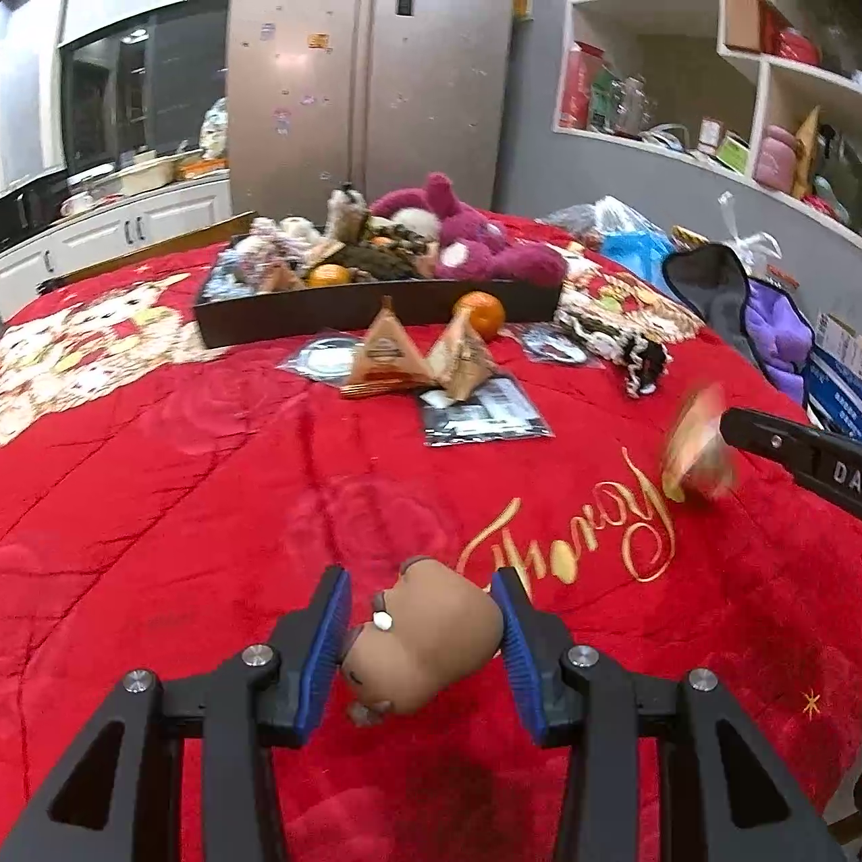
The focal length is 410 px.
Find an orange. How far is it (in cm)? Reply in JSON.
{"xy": [482, 314], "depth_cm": 29.6}
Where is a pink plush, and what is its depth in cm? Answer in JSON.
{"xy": [468, 237], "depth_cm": 33.9}
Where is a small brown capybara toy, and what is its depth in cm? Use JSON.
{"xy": [428, 642], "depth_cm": 8.7}
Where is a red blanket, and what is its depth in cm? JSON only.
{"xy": [158, 514], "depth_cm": 17.8}
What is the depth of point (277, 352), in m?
0.28
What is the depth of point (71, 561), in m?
0.15
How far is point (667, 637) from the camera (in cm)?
14.9
